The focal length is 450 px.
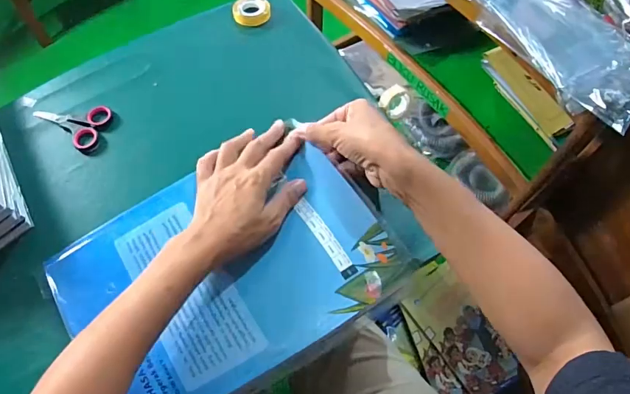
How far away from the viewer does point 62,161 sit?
1.488 feet

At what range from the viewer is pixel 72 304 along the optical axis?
0.363 m

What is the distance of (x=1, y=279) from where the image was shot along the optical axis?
1.263 feet

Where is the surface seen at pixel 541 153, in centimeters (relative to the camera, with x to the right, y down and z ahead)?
(54.9, -11.0, 98.3)

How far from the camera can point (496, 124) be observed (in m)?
0.958

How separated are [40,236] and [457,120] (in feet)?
2.614

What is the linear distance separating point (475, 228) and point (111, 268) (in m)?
0.327

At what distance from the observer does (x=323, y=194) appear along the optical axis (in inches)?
16.62

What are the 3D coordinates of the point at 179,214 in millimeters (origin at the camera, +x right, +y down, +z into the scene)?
(-130, 17, 420)

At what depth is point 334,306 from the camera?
1.237ft

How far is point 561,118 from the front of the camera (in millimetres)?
860

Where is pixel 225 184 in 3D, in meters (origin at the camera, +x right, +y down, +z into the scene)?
(-0.078, -0.011, 0.395)

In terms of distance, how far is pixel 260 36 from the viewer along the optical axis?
550 mm

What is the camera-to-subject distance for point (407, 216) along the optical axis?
1.374 feet
